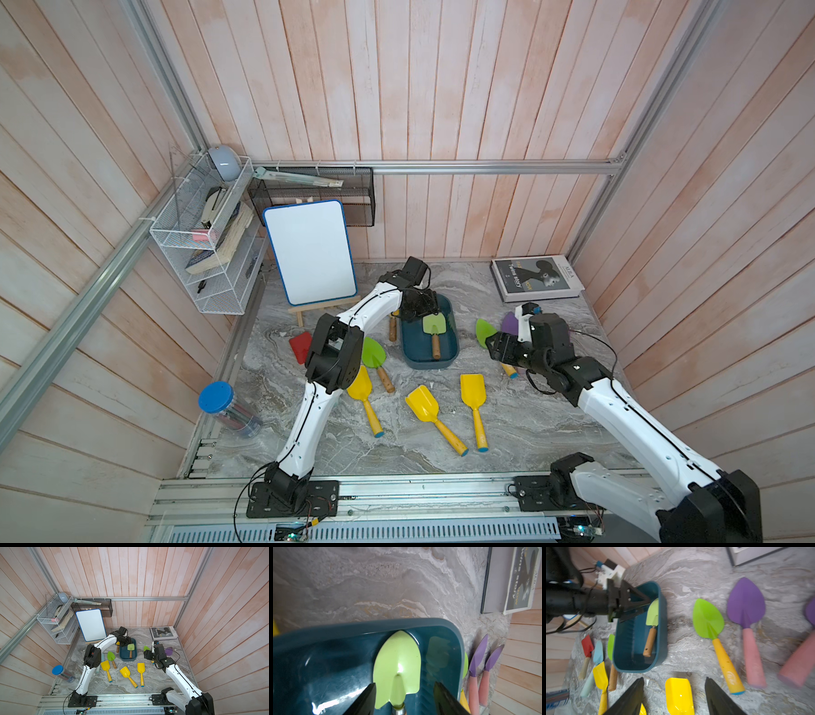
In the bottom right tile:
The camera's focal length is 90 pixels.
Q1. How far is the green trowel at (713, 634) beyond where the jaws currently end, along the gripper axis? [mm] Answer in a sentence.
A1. The approach depth from the fingertips to the green trowel at (713, 634) is about 139 mm.

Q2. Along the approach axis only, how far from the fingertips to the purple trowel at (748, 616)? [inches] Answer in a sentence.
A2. Depth-wise, along the approach, the purple trowel at (748, 616) lies in front of the fingers by 5.5 in.

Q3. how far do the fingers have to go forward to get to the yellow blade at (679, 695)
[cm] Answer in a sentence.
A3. Along the gripper's pointing direction, the yellow blade at (679, 695) lies ahead of the fingertips by 7.6 cm.

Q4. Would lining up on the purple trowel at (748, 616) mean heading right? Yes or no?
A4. yes

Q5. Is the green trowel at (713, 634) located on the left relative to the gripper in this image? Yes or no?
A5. no

